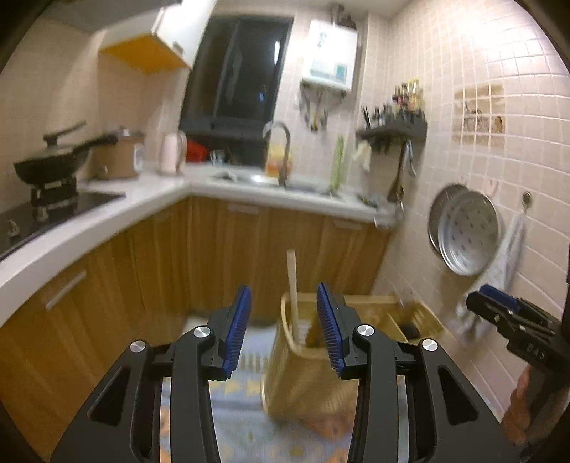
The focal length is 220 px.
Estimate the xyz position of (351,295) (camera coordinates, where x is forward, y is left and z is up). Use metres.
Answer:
(1.206, -0.387, -0.342)

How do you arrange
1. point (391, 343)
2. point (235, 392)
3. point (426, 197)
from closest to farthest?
point (391, 343)
point (235, 392)
point (426, 197)

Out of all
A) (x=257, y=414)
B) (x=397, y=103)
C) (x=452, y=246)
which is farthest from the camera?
(x=397, y=103)

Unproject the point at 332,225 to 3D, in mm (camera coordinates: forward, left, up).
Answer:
(1036, -230, 54)

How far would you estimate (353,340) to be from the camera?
2.92 inches

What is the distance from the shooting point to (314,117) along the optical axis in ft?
4.44

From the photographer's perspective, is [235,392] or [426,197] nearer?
[235,392]

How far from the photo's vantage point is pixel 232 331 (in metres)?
0.08

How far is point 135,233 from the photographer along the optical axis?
559 mm

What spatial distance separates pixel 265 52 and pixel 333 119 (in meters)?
0.76

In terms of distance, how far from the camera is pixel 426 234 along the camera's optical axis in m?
0.79

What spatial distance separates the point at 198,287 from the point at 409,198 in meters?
1.21

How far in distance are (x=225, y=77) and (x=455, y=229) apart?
1713 mm

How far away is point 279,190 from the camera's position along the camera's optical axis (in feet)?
3.33

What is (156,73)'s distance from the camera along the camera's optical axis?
95.4cm

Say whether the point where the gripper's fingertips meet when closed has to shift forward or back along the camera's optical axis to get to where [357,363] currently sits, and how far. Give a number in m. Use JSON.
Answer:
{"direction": "back", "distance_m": 0.066}

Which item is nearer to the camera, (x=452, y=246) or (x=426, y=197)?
(x=452, y=246)

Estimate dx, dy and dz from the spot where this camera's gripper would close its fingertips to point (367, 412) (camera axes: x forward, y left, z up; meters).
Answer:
(-0.088, -0.023, -0.014)

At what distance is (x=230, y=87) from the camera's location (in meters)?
1.32

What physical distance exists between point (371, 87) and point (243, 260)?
1383mm

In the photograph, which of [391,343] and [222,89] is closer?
[391,343]

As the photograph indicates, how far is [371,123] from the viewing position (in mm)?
1049

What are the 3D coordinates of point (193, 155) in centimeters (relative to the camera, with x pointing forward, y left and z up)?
(139.8, 65.6, 57.9)

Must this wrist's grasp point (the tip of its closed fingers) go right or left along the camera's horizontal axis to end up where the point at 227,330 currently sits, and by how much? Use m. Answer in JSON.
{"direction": "left", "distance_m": 0.023}

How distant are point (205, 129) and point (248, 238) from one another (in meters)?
0.98

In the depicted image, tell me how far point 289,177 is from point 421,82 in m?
1.09

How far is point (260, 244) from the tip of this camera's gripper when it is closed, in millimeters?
936
